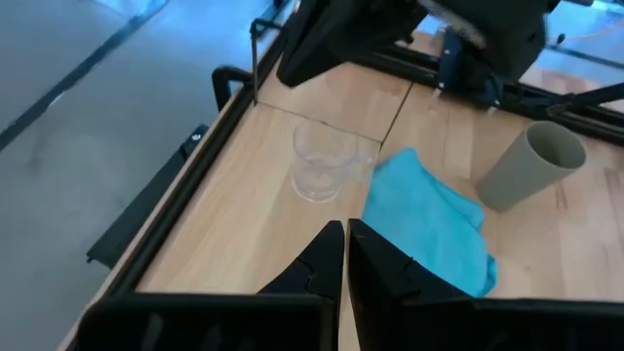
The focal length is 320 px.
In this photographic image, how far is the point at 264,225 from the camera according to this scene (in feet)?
1.254

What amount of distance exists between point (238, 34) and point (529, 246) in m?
2.008

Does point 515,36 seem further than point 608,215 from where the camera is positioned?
No

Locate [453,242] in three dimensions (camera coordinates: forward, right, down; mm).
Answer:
(426, 188, 86)

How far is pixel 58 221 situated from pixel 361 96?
4.376ft

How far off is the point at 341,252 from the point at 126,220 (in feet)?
2.812

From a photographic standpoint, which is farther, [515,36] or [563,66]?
[563,66]

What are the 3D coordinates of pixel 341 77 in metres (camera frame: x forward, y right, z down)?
(0.604, 0.051, -0.194)

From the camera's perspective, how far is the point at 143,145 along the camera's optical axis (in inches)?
58.00

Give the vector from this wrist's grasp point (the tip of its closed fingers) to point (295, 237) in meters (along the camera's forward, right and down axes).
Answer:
(0.268, -0.033, 0.051)

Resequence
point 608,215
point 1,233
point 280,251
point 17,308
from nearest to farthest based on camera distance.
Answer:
point 280,251, point 608,215, point 17,308, point 1,233

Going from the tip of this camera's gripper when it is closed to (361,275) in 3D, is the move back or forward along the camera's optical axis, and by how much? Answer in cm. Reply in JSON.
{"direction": "back", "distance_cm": 2.9}

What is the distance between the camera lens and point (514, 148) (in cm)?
41.0

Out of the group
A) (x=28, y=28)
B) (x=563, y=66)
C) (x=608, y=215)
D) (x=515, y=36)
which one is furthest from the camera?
(x=28, y=28)

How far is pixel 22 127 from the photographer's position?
57.61 inches

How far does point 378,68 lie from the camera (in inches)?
24.55

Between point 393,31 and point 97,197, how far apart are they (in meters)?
1.489

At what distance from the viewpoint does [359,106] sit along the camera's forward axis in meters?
0.567

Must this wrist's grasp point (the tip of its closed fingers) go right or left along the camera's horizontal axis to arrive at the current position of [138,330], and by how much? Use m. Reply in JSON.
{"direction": "left", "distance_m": 0.030}

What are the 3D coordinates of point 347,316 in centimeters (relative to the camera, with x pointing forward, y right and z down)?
(37.9, 3.9, 16.6)

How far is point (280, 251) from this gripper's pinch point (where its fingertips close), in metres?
0.271

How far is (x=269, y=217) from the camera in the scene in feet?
1.274

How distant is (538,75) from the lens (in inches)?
25.81

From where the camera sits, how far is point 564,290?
1.395 feet

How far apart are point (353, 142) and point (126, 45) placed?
76.39 inches

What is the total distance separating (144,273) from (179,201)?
0.097 meters

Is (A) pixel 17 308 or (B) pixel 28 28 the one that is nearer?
(A) pixel 17 308
